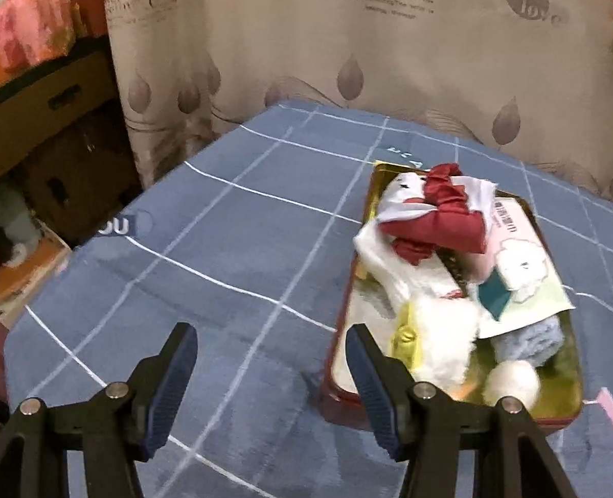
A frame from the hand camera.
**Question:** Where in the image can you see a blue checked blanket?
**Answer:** 225,259

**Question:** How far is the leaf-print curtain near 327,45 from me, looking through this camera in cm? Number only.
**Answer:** 45.5

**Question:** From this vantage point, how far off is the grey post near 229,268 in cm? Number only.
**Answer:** not in frame

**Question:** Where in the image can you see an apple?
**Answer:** not found

